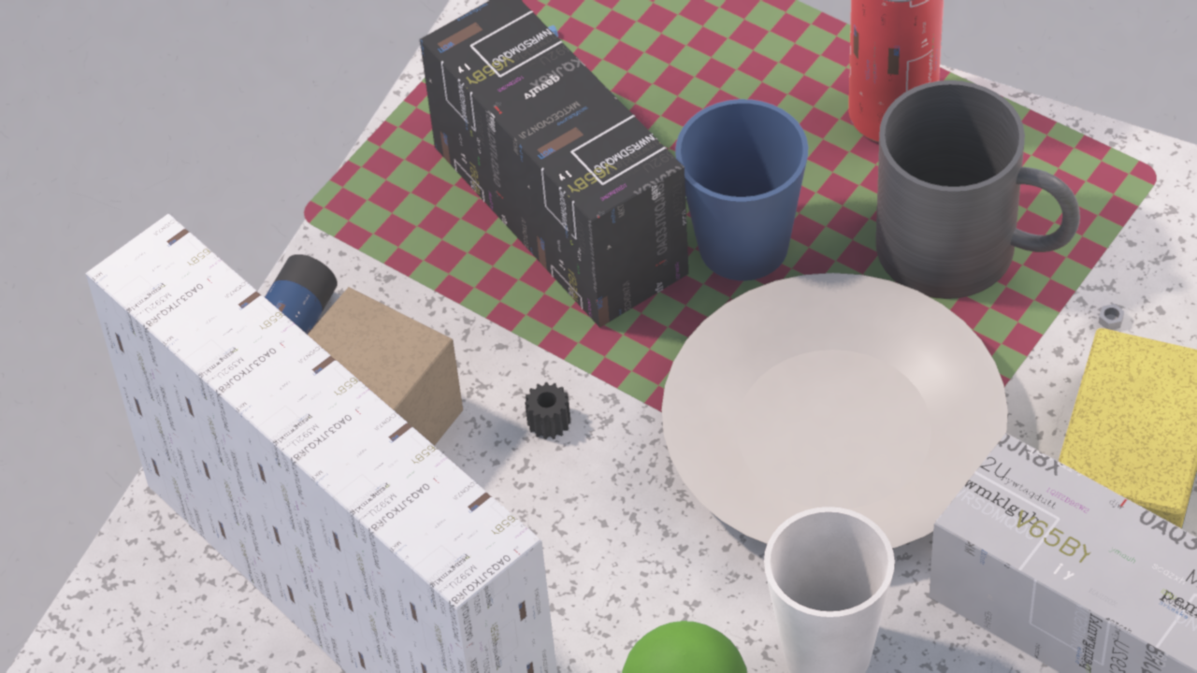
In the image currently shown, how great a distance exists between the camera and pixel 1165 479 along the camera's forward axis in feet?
5.572

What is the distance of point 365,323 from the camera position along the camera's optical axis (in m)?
1.747

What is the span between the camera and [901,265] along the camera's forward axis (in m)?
1.816

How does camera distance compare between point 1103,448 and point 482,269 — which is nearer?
point 1103,448

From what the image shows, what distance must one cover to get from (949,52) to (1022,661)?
1567mm

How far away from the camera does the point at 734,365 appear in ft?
5.875

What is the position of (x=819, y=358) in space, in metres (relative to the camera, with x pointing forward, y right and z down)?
(1.798, 0.125, 0.012)

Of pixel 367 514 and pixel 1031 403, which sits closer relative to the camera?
pixel 367 514

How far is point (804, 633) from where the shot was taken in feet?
5.315

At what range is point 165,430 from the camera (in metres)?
1.678

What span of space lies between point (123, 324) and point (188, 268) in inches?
1.75

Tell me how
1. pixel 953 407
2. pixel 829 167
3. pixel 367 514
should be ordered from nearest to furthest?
pixel 367 514 < pixel 953 407 < pixel 829 167

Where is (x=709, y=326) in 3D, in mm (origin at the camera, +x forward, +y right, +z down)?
(1794, 63, -6)

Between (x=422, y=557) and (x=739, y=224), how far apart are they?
0.365 metres

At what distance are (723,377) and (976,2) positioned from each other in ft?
4.933

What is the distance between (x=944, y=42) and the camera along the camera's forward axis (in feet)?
10.438

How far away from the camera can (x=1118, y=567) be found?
1.625m

